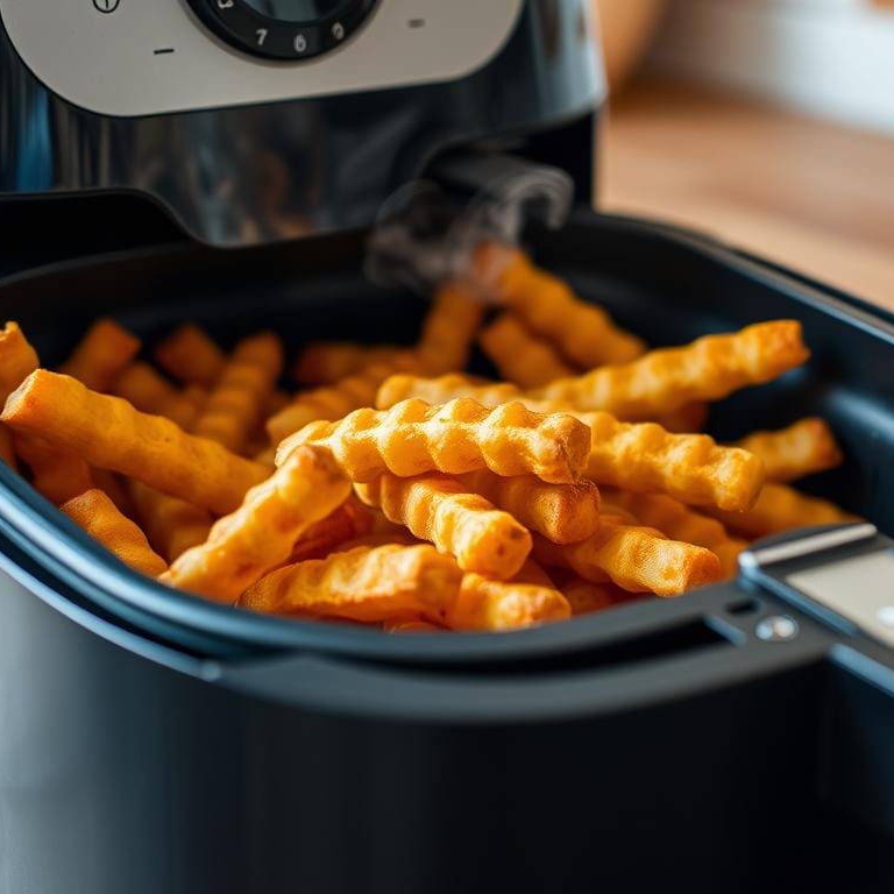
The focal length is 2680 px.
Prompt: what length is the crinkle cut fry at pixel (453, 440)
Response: About 0.062 meters, I think.

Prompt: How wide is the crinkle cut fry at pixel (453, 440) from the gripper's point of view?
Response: Close to 0.014 meters.

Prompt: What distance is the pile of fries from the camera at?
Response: Depth: 0.542 meters.

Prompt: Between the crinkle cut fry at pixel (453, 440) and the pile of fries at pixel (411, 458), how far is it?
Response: About 0.009 meters.

